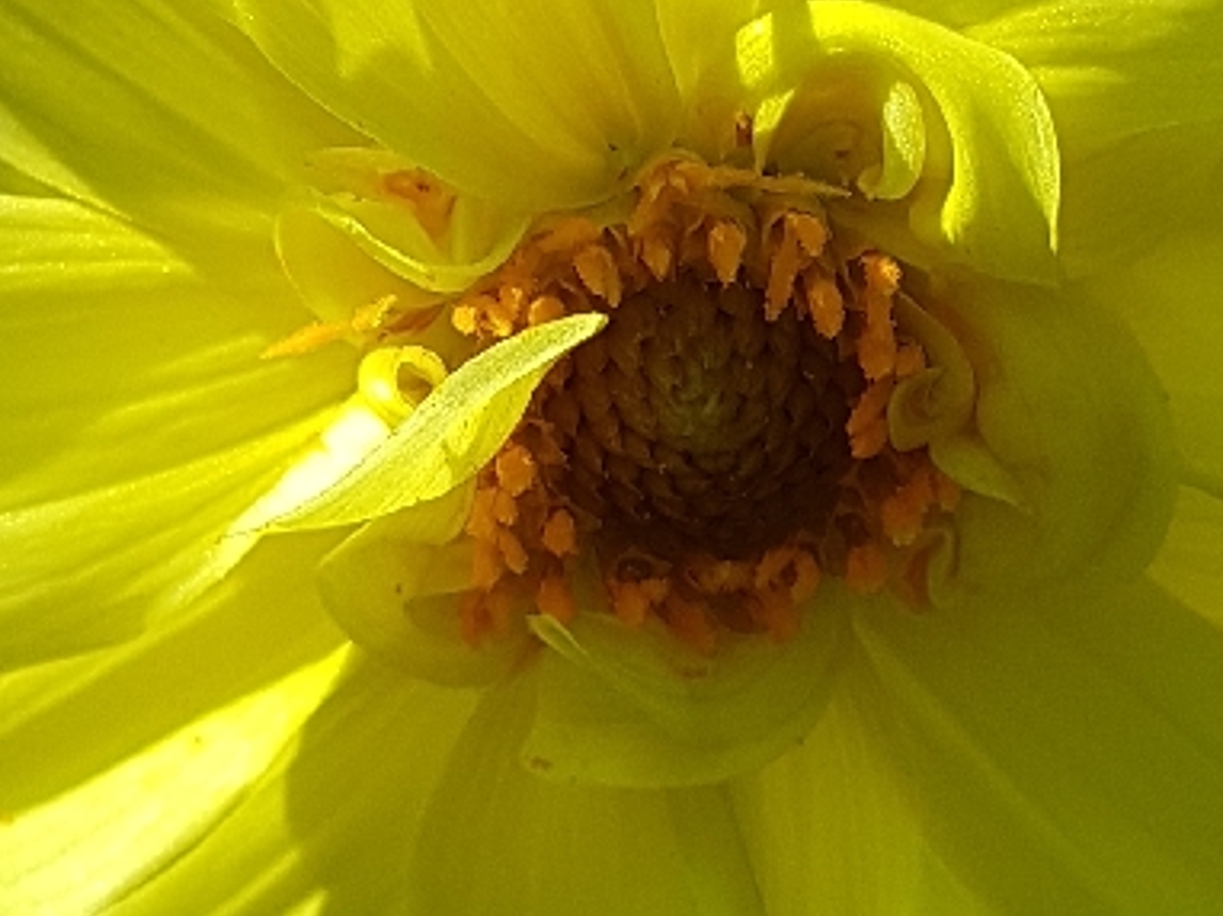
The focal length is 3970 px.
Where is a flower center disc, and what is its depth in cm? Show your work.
Position in the image: (705, 417)
Edge pixels: (478, 635), (866, 248)
Size in pixels = √((866 − 478)² + (635 − 248)²) = 548 px
True size ≈ 2.5 cm
Depth = focal length × true size / size in pixels = 3970 × 2.5 / 548 = 18.1 cm
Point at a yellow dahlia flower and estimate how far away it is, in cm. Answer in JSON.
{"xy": [629, 238], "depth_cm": 17.8}
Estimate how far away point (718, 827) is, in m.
0.175
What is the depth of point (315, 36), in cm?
17.2
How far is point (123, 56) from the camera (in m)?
0.175
